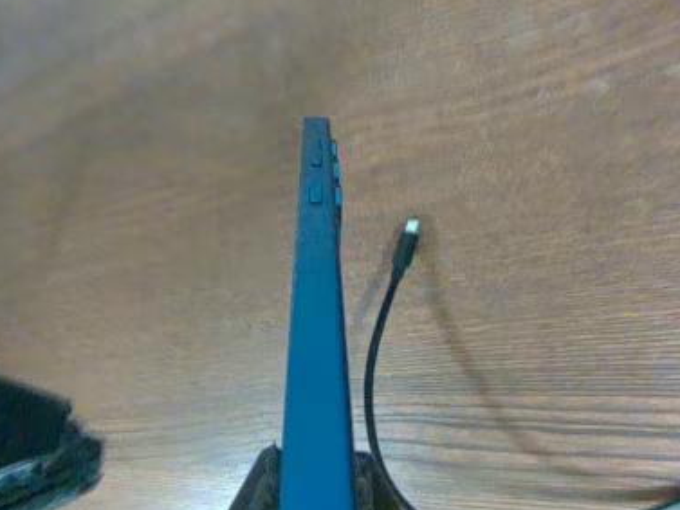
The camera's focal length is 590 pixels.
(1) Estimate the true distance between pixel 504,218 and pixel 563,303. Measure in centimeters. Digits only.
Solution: 4.8
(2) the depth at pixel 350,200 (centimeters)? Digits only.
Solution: 32.8
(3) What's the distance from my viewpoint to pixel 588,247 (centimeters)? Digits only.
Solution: 26.3
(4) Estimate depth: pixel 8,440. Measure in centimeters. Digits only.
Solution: 13.8
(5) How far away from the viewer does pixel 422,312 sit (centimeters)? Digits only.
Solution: 30.6
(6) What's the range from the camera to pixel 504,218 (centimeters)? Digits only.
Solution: 28.2
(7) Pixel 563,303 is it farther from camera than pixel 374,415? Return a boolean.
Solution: False
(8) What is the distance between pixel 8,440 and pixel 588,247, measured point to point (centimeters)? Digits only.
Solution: 23.3
